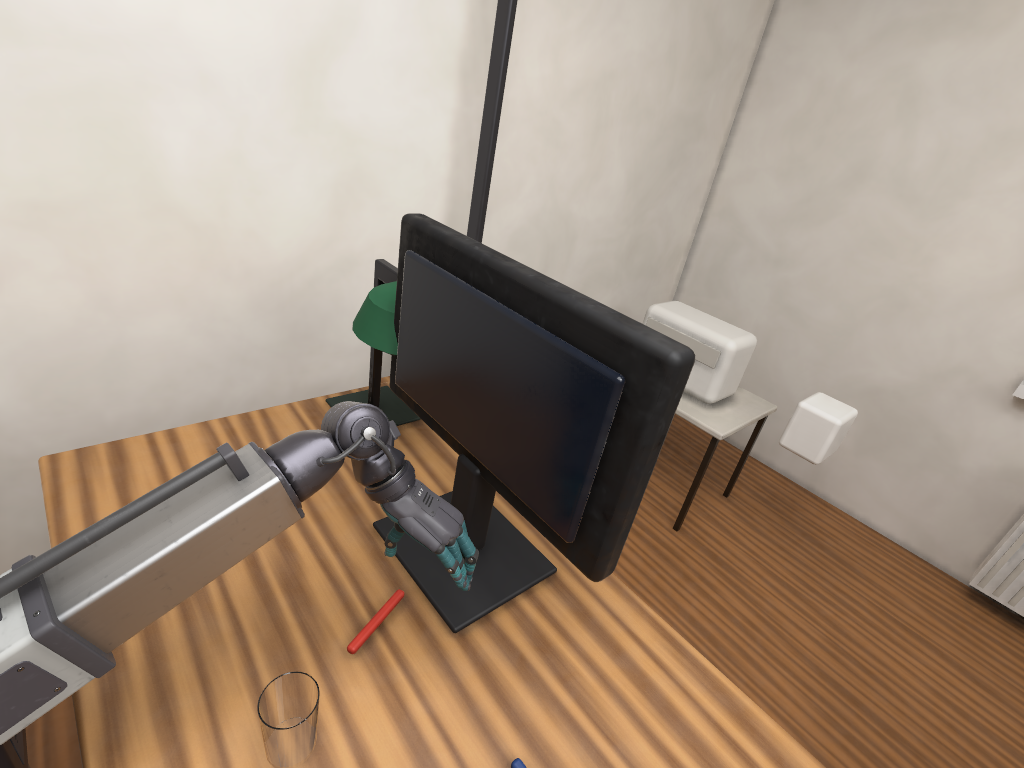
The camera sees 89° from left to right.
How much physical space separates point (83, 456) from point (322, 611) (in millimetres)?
623

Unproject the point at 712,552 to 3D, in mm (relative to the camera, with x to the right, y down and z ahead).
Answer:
(841, 707, 2190)

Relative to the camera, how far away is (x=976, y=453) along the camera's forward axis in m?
2.175

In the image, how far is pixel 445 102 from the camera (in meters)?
1.612

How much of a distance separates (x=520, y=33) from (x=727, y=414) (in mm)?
1587

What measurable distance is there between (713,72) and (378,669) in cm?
266.9

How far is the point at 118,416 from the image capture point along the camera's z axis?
1.431 metres

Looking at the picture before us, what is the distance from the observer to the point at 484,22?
157.2 cm

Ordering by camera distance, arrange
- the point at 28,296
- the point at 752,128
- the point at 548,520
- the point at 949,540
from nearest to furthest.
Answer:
the point at 548,520 < the point at 28,296 < the point at 949,540 < the point at 752,128

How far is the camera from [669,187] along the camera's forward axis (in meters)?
2.557

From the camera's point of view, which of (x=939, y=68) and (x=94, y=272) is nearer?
(x=94, y=272)

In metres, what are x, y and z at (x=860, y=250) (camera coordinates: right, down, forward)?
(1.564, -0.599, 2.342)

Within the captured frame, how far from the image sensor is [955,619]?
2098 mm

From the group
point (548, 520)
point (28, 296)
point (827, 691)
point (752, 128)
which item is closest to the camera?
point (548, 520)

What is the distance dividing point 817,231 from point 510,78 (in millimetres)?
1646

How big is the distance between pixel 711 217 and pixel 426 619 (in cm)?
264.9

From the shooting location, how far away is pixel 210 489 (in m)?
0.534

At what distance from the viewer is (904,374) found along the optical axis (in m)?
2.309

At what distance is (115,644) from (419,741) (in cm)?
39.8

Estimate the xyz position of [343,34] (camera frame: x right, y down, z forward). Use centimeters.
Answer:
(-43.5, -90.3, 134.8)

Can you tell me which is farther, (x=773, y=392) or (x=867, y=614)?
(x=773, y=392)

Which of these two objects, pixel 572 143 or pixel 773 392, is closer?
pixel 572 143

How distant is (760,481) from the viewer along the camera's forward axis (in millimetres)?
2717
